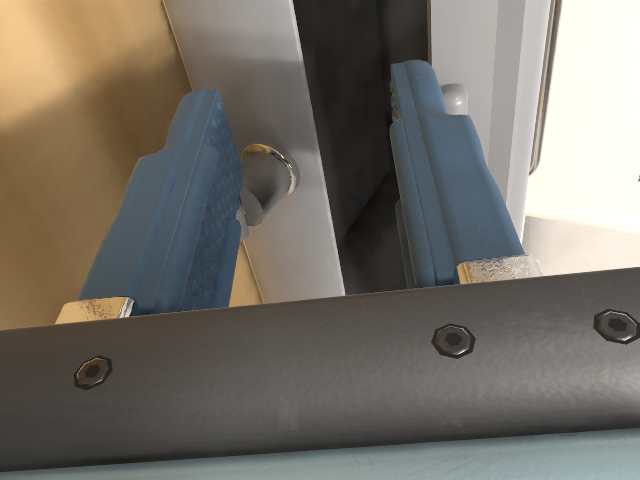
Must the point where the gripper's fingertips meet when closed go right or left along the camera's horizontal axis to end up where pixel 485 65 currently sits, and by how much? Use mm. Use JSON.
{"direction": "right", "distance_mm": 44}

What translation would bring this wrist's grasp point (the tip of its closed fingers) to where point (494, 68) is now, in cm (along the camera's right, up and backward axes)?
(4.6, 1.1, 1.3)

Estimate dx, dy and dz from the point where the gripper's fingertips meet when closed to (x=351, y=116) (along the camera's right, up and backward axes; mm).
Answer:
(20, 36, -151)

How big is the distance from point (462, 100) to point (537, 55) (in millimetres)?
23

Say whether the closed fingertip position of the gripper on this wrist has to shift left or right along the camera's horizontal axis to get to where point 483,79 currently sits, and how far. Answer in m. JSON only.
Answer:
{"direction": "right", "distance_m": 0.044}

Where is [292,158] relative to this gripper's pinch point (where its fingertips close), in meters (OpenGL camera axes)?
(-0.007, -0.005, -0.030)

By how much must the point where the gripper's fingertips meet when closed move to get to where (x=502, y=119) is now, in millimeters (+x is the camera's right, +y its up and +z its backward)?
(51, 0, 5)

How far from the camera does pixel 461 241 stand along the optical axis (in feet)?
0.283

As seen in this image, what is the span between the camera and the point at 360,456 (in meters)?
0.054

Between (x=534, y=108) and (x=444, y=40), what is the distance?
3.6cm

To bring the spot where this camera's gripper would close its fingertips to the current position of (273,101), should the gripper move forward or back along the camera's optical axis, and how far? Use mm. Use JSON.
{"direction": "forward", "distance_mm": 19}

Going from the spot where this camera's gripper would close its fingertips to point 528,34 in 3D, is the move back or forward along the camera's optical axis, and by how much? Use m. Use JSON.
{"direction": "back", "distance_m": 0.018}

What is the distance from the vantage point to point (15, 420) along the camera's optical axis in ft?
0.207

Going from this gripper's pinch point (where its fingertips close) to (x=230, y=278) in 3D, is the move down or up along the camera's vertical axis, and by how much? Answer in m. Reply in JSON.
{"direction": "down", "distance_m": 0.041}

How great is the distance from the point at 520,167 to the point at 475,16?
0.048 meters

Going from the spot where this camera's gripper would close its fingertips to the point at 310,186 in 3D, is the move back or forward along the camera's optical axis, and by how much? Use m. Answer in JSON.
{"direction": "forward", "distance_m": 0.035}

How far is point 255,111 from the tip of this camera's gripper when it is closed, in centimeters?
3.4

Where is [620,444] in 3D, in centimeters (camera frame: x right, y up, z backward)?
(2.8, -1.9, -5.1)

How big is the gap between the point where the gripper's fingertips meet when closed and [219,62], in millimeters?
43

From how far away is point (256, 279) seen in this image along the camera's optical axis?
25.3 centimetres
